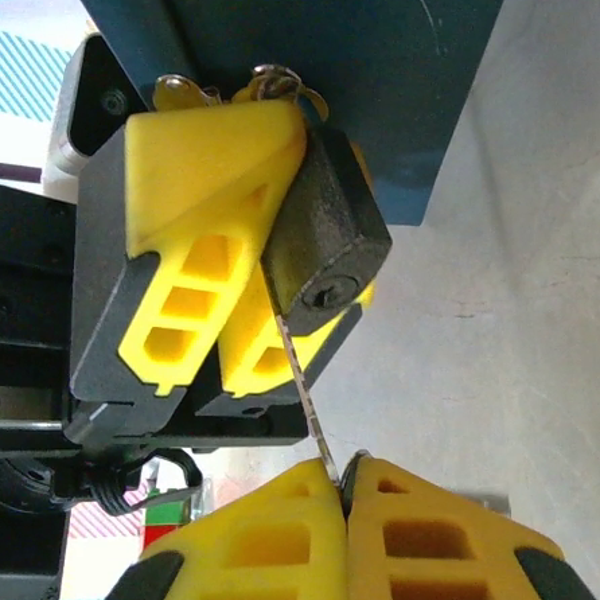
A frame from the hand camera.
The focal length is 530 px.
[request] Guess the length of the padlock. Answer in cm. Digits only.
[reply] 3.6
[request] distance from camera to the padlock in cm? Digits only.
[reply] 9.0
